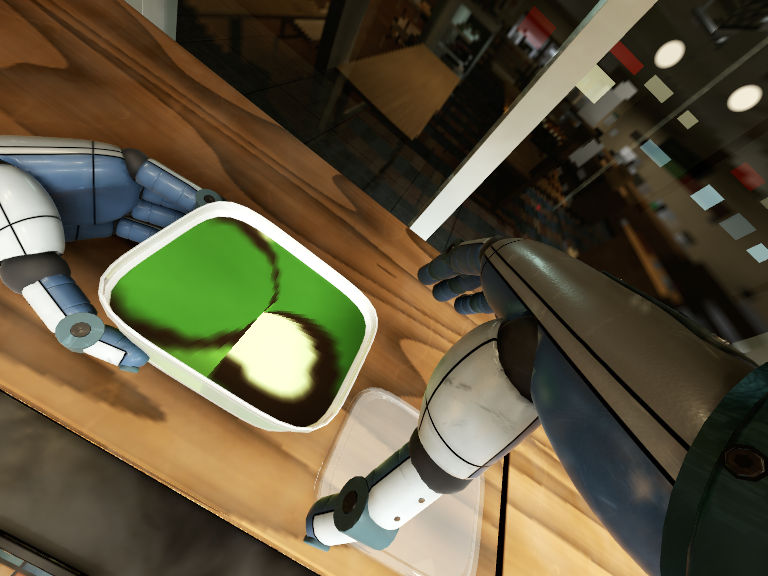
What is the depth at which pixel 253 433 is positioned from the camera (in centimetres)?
21.4

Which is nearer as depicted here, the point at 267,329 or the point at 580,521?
the point at 267,329

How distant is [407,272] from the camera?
1.275 ft

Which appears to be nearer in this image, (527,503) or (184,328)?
(184,328)

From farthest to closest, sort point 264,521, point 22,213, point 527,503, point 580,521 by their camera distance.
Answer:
point 580,521
point 527,503
point 264,521
point 22,213

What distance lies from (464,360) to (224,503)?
189mm

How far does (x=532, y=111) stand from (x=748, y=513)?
693 mm

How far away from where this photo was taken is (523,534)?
0.920ft

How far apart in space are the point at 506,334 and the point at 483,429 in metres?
0.025

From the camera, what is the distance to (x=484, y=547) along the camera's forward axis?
256mm

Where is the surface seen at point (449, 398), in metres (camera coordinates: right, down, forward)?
(0.018, 0.030, 0.085)

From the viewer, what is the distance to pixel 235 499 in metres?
0.191

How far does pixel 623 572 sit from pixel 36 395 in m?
0.502

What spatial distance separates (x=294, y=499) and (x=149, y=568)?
3.14 inches

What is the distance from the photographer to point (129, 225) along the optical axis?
0.220m

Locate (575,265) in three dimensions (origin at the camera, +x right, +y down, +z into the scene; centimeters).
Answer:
(5.2, -0.6, 8.7)

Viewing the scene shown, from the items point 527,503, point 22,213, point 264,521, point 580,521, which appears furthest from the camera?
point 580,521

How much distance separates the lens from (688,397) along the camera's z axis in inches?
1.88

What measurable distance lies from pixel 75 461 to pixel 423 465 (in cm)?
21.3

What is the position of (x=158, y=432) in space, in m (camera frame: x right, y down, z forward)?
(-0.134, 0.086, 0.189)

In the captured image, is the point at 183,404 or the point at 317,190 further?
the point at 317,190

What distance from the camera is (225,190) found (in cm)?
31.0

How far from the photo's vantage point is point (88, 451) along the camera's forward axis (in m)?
0.187
